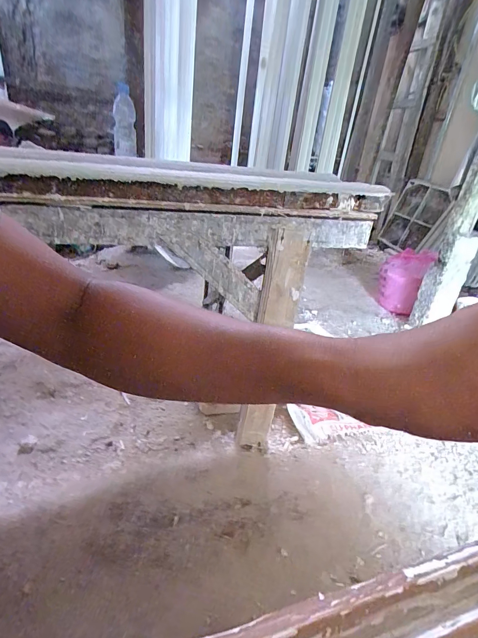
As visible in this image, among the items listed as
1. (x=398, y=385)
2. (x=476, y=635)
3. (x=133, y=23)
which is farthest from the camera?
(x=133, y=23)

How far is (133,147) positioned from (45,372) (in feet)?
3.11

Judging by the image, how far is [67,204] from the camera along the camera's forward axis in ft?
2.34

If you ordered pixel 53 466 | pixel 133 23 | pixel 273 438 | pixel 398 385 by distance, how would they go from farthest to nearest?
1. pixel 133 23
2. pixel 273 438
3. pixel 53 466
4. pixel 398 385

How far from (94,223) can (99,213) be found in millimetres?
26

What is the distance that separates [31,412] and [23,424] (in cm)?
5.2

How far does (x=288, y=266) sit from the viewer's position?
3.062 feet

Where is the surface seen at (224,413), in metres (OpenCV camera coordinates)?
(-0.056, 0.354, 1.330)

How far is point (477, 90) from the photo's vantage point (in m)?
1.75

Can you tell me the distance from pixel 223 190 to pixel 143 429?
89.7 cm

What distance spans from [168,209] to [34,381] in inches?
41.47

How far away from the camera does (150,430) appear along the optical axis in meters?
1.29

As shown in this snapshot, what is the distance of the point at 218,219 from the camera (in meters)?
0.83

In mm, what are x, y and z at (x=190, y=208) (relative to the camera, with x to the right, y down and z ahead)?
(-110, -249, 797)

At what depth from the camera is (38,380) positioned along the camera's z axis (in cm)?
142.7

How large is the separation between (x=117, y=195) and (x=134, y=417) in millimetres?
874

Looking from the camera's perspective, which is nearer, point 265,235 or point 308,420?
point 265,235

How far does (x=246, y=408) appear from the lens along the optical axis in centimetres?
132.5

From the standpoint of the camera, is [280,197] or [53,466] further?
[53,466]

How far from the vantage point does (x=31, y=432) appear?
1.20 m

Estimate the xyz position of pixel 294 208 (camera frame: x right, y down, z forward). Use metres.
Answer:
(0.141, -0.277, 0.890)

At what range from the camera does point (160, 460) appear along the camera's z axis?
119.1 centimetres

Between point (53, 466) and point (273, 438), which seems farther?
point (273, 438)
